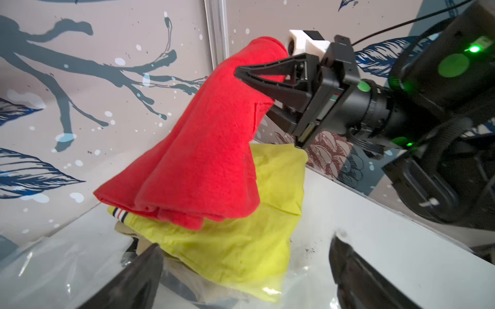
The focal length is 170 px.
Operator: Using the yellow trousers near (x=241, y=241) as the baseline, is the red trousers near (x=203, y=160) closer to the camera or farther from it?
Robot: closer
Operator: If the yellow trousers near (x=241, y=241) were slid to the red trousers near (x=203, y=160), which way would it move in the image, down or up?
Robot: up
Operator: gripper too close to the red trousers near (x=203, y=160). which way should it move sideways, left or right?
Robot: right
